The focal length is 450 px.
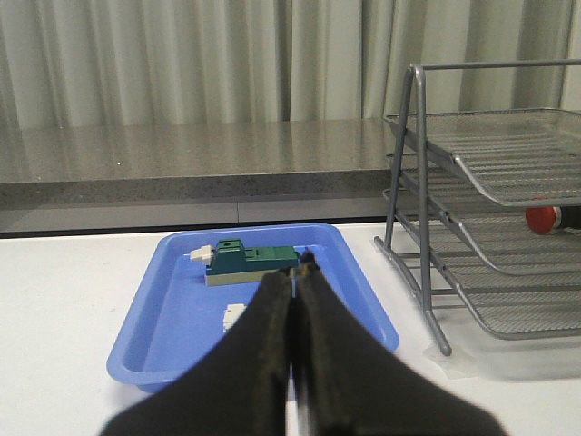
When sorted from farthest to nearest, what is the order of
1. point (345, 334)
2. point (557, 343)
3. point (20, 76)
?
point (20, 76)
point (557, 343)
point (345, 334)

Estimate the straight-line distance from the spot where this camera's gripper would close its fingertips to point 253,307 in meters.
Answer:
0.03

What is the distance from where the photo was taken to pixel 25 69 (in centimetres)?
111.2

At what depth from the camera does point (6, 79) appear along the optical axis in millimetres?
1127

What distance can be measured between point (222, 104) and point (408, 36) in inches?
19.99

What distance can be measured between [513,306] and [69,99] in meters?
1.08

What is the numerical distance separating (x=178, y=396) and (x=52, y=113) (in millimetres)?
1289

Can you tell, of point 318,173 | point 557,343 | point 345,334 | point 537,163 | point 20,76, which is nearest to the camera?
point 345,334

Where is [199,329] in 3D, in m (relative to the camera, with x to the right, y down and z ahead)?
(-0.096, 0.136, 0.473)

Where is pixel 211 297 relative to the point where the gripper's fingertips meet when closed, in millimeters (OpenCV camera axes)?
(-93, 83, 415)

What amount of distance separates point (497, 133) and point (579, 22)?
65.5 cm

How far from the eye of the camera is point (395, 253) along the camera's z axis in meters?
0.60

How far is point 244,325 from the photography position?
0.275 feet

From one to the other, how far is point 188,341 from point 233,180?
0.31m

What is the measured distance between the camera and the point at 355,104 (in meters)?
1.21

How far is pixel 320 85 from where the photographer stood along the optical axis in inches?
47.47

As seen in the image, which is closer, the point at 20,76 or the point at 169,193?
the point at 169,193

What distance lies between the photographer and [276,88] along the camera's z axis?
46.17 inches

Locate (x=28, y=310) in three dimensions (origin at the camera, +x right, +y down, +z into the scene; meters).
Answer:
(-0.302, 0.127, 0.521)

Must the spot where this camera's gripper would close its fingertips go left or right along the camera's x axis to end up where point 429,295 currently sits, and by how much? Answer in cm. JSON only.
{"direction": "right", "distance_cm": 14.6}

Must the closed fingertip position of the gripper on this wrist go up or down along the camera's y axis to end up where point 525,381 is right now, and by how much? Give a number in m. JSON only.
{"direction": "down", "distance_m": 0.125}

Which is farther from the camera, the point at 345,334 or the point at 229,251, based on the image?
the point at 229,251

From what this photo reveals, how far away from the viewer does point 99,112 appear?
1.17 meters

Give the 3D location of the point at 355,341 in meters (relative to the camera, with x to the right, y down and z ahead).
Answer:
(0.011, 0.024, 0.077)

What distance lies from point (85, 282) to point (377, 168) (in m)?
0.46

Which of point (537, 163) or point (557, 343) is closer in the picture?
point (557, 343)

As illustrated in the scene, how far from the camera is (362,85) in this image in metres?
1.22
